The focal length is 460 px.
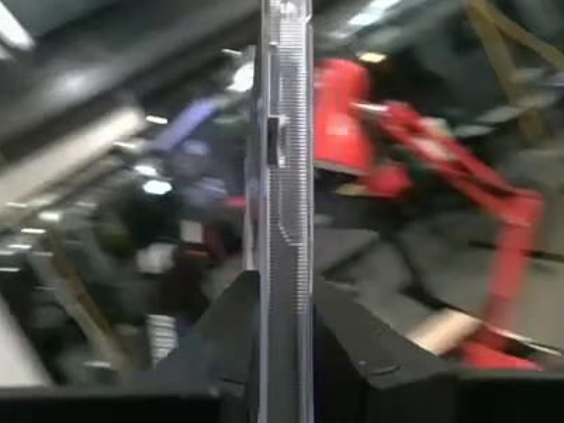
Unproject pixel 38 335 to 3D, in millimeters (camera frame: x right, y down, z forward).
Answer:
(-1923, 980, 3384)

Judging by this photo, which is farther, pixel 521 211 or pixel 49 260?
pixel 49 260

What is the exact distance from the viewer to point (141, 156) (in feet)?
11.786

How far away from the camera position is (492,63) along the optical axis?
12.526ft

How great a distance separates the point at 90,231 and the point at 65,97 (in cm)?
110.5

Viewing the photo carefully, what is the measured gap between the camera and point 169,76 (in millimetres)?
3680

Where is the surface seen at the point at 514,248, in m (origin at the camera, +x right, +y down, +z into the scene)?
(0.324, 0.052, 0.680)

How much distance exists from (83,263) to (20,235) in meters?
0.549

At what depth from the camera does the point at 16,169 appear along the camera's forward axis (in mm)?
3409

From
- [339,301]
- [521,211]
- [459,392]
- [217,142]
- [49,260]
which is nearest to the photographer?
[459,392]

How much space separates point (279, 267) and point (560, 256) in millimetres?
3177

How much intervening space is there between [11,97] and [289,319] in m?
4.057

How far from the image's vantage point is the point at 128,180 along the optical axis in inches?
139.97

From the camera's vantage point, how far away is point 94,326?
345.5 cm

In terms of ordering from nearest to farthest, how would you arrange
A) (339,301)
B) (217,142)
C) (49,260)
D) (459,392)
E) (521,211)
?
(459,392)
(339,301)
(521,211)
(217,142)
(49,260)

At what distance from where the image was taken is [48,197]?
3452 mm

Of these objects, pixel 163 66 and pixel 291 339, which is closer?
pixel 291 339

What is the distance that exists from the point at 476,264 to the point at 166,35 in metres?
2.921

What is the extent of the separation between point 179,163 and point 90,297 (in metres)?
2.483

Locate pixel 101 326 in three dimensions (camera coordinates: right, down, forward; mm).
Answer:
(-1427, 913, 3455)

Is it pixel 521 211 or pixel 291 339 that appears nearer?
pixel 291 339

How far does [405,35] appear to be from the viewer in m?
3.797

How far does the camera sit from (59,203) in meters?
3.467
